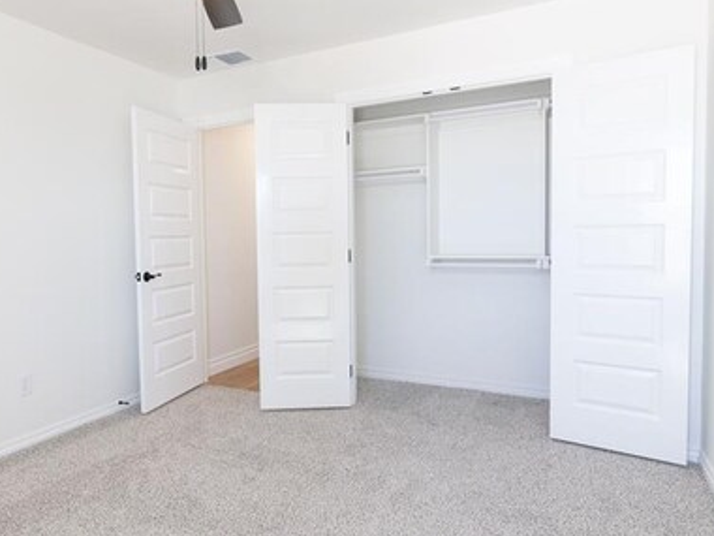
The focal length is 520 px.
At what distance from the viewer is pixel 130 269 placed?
367 centimetres

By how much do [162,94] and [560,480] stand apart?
12.2ft

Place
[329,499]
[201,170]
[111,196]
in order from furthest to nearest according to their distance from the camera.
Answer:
[201,170]
[111,196]
[329,499]

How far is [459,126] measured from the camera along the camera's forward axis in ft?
13.2

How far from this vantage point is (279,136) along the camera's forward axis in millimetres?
3550

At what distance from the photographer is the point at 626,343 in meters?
2.99

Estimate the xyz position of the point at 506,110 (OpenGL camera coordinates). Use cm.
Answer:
(103, 112, -388)

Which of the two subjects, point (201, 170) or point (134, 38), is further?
point (201, 170)

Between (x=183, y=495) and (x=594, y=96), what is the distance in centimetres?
292

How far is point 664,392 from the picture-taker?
2928mm

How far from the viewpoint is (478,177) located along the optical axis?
13.2ft

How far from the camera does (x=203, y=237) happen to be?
426cm

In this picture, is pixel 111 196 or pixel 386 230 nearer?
pixel 111 196

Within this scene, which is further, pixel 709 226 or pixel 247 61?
pixel 247 61

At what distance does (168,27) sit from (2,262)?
172 cm

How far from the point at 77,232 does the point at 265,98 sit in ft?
5.47

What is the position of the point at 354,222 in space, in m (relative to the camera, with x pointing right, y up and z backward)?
(-0.04, 0.36, -4.16)

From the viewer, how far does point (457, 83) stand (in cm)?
336

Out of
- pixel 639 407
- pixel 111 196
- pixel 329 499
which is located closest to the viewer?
pixel 329 499

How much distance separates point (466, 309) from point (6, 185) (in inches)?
129

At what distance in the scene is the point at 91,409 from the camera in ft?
10.9

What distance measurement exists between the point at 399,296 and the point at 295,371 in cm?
117

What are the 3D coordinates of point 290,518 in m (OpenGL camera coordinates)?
(-0.30, -1.08, -2.25)
